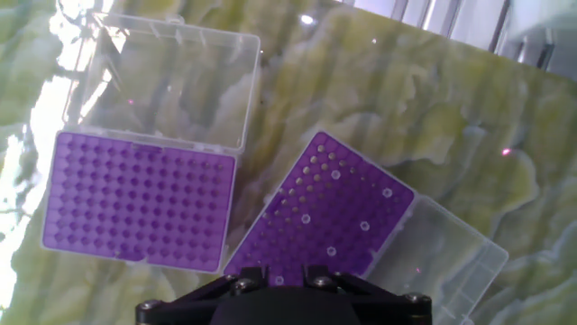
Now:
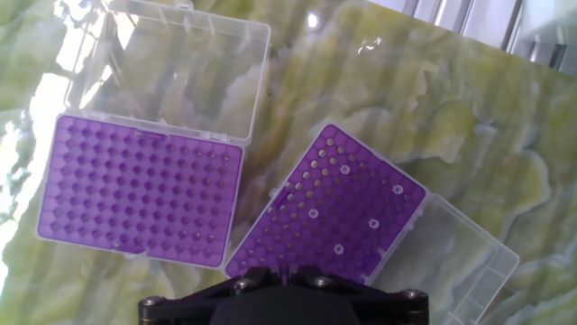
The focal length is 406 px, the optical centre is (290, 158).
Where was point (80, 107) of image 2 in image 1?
[79, 121]
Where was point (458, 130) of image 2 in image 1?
[447, 132]
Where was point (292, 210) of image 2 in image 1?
[286, 215]
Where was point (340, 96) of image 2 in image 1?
[330, 101]
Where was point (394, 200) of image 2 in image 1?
[384, 203]
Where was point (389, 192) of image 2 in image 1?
[379, 196]
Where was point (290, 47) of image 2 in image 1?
[281, 55]
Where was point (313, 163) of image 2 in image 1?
[305, 170]
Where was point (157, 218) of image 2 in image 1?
[155, 226]
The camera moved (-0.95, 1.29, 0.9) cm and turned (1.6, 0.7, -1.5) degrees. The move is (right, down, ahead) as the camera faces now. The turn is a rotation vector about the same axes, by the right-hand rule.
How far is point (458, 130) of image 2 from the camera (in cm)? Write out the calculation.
Same point in image 1: (447, 132)
Lens distortion: small
With the camera's turn undone = (447, 132) rotated by (-1.6, -0.7, 1.5) degrees = (442, 147)
Disparity in y = 147 - 130 = 17 px
Pixels from centre = 147 - 158 = -11 px
Depth = (focal length · move down - pixels from centre · move ahead) / disparity = (406 · 1.29 - (-11) · 0.9) / 17 = (523.74 - (-9.9)) / 17 = 533.64 / 17 = 31.4 cm
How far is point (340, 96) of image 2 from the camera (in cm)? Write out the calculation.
Same point in image 1: (330, 101)
Lens distortion: small
With the camera's turn undone = (330, 101) rotated by (-1.6, -0.7, 1.5) degrees = (326, 114)
Disparity in y = 114 - 96 = 18 px
Pixels from centre = 114 - 158 = -44 px
Depth = (focal length · move down - pixels from centre · move ahead) / disparity = (406 · 1.29 - (-44) · 0.9) / 18 = (523.74 - (-39.6)) / 18 = 563.34 / 18 = 31.3 cm
